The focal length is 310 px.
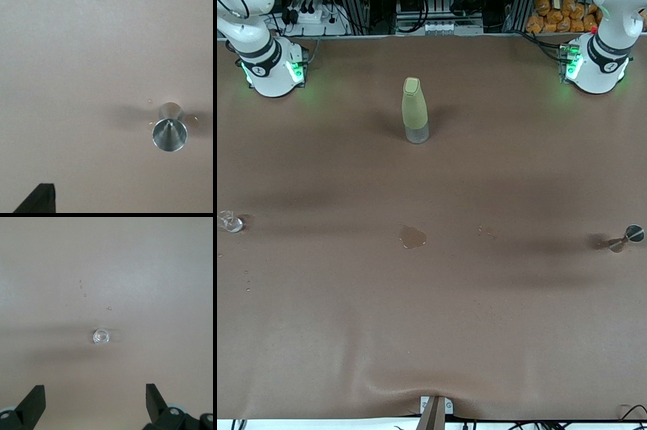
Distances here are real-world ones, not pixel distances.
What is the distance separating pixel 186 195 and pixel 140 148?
0.12 meters

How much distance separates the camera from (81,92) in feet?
1.80

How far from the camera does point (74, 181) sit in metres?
0.59

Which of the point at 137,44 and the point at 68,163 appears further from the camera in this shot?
the point at 68,163

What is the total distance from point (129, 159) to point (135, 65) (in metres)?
0.17

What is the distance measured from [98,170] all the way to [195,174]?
176 millimetres

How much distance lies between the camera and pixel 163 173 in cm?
55.0

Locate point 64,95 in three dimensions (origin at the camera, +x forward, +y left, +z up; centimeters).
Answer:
(55.8, 7.2, 2.0)

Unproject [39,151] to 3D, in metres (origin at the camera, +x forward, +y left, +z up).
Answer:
(0.592, 0.118, -0.080)

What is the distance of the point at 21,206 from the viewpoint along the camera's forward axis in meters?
0.14

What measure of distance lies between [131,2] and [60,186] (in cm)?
35.8

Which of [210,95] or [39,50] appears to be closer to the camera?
[210,95]

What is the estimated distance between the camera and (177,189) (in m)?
0.55

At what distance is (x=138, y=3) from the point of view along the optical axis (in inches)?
19.42

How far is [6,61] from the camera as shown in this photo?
56.7 centimetres

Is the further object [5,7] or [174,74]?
[5,7]

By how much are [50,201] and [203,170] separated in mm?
427

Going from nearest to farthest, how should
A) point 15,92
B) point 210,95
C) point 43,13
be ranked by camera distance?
point 210,95 < point 43,13 < point 15,92

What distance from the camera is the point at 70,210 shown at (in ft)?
1.99

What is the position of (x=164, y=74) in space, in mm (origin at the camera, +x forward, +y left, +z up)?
(510, -99, 54)

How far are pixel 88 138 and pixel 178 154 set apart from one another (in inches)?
6.46

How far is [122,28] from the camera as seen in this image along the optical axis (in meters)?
0.51

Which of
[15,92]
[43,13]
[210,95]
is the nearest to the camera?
[210,95]
